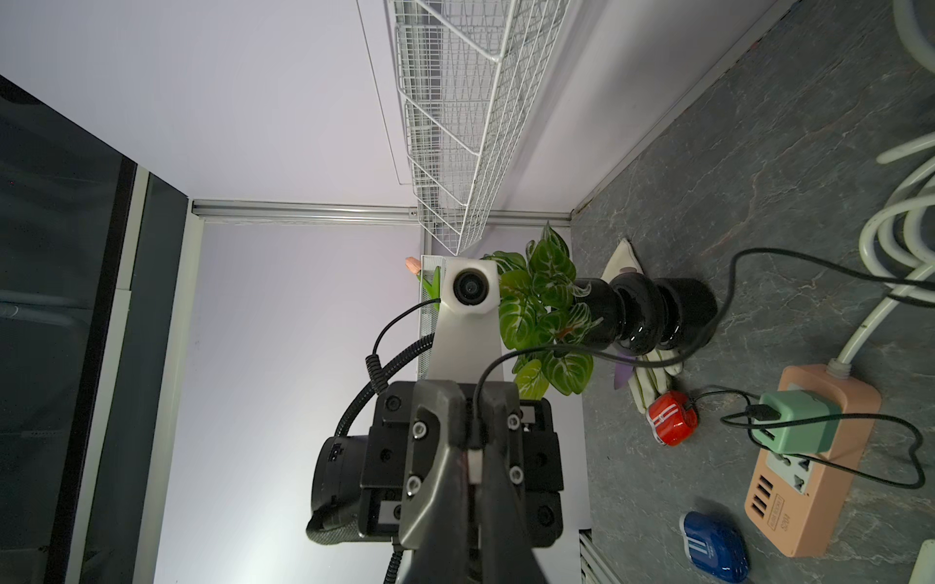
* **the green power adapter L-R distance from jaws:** Right by 10.2 inches
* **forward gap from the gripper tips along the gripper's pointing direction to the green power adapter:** 4.6 inches
